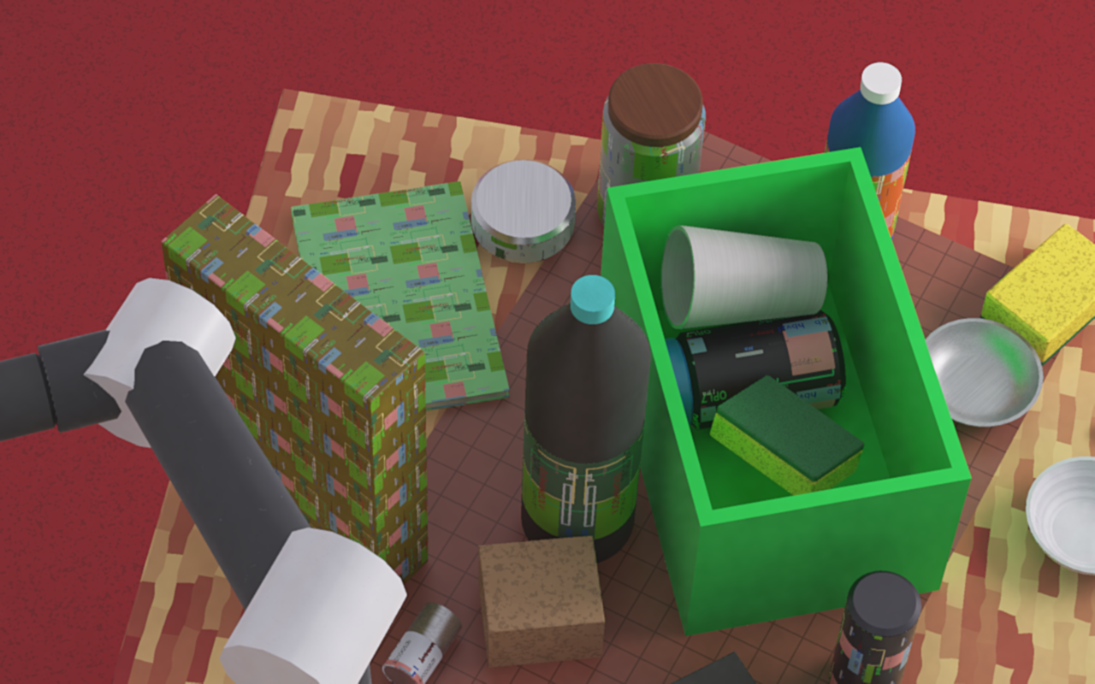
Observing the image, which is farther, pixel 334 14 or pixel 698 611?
pixel 334 14

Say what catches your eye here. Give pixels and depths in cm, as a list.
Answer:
- sponge (786,438): 225.4 cm
- can (523,211): 244.0 cm

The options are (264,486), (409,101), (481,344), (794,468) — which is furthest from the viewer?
(409,101)

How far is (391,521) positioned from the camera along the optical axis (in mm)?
2191

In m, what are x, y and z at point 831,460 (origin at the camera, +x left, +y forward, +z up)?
(-0.212, 2.244, -0.088)

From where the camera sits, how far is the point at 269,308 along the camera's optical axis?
2068 millimetres

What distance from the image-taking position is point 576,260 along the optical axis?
2458 millimetres

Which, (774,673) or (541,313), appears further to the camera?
(541,313)

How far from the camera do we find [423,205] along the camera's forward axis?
2.47 metres

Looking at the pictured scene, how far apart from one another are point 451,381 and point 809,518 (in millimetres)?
357

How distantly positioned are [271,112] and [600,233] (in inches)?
51.67

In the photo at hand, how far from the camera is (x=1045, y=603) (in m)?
2.30

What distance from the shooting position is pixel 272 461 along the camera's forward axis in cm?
223.1

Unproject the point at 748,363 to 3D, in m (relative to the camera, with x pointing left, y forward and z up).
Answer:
(-0.154, 2.316, -0.017)

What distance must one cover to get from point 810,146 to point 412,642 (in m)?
1.60

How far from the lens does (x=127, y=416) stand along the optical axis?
1951 millimetres

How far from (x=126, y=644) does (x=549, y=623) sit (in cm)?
32.2

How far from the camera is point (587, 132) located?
12.168 feet
